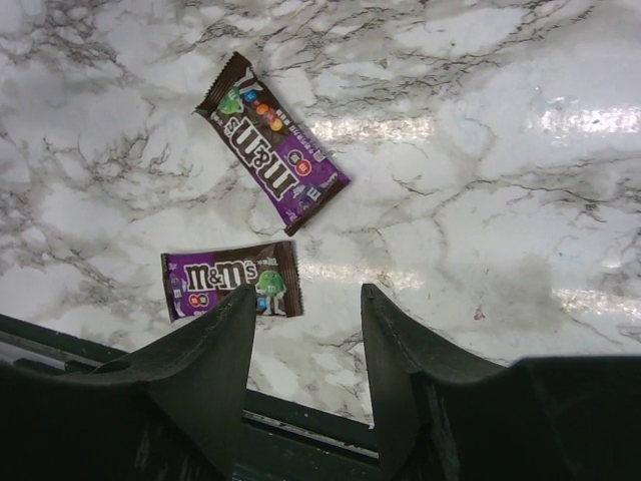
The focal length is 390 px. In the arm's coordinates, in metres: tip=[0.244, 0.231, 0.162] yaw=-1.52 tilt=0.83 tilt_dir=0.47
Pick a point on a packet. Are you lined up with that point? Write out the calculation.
Packet: pixel (294, 172)
Spot straight below the gripper: (398, 244)
Gap right in the image: about -0.072 m
Gap up in the image: about 0.053 m
Image right, in the arm's axes = (cos(yaw), sin(yaw)) = (cos(-1.52), sin(-1.52)) = (0.051, -0.999)
Image up, in the arm's axes = (-sin(yaw), cos(yaw)) = (0.999, 0.051)
Move = gap right * image right + gap up * image up = -0.072 * (0.051, -0.999) + 0.053 * (0.999, 0.051) = (0.049, 0.075) m
Goal = tip + move = (0.244, 0.231) + (0.049, 0.075) = (0.293, 0.306) m
Distance to move = sqrt(0.049^2 + 0.075^2) = 0.090 m
Lined up (within 0.02 m)? 0.090 >= 0.02, so no
